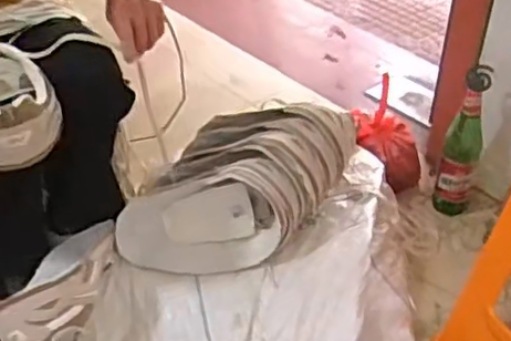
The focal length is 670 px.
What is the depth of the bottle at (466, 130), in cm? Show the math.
Opposite edges: (483, 64), (444, 214)
Actual size ≈ 28.8 cm
Size in the image = √((483 - 444)² + (214 - 64)²) = 155 px
Distance = focal length · actual size / size in the image = 670 · 28.8 / 155 = 124.5 cm
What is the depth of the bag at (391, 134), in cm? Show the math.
Opposite edges: (382, 79), (421, 178)
Actual size ≈ 21.8 cm
Size in the image = √((421 - 382)² + (178 - 79)²) = 106 px
Distance = focal length · actual size / size in the image = 670 · 21.8 / 106 = 137.8 cm
